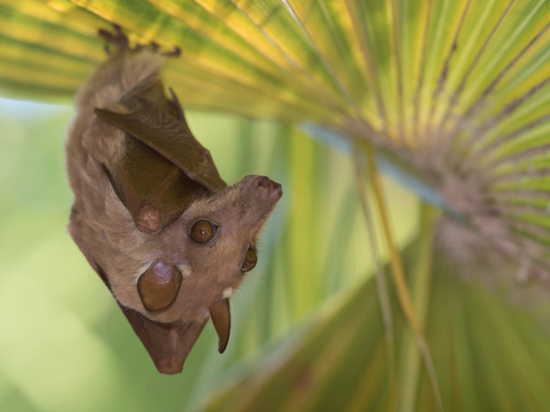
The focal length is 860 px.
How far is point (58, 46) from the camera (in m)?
0.32
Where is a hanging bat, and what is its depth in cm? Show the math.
Position in the image: (159, 208)
Opposite edges: (101, 32), (220, 351)
Size in the image = √((220 - 101)² + (351 - 32)²) = 340 px
True size ≈ 12.0 cm
Depth = focal length · true size / size in the image = 860 · 12.0 / 340 = 30.4 cm
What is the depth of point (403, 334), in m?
0.40
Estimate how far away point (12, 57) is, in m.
0.32
